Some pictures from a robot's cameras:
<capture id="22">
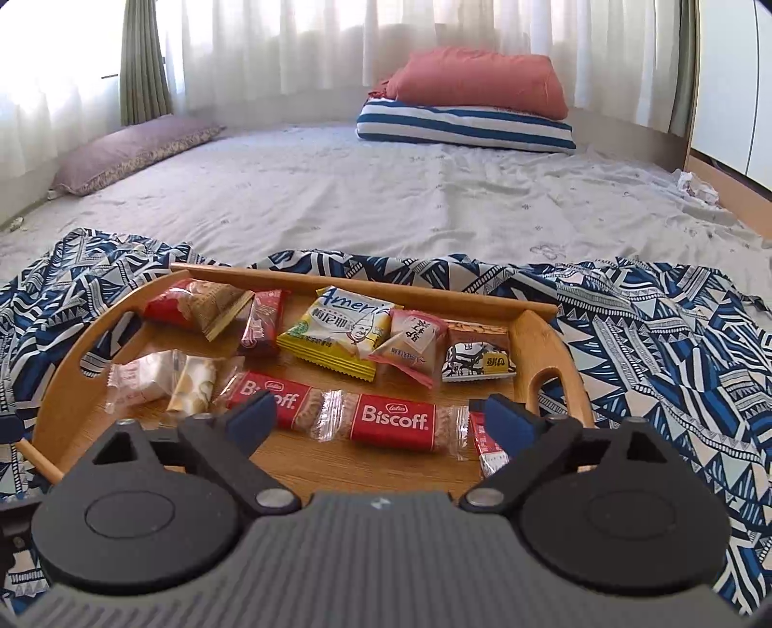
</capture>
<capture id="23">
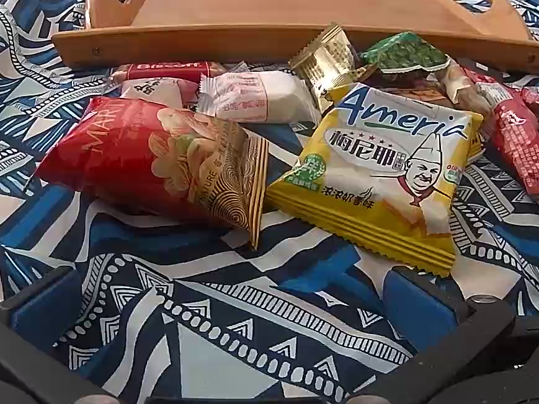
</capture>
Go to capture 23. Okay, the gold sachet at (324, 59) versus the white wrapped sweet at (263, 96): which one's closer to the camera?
The white wrapped sweet is the nearer one.
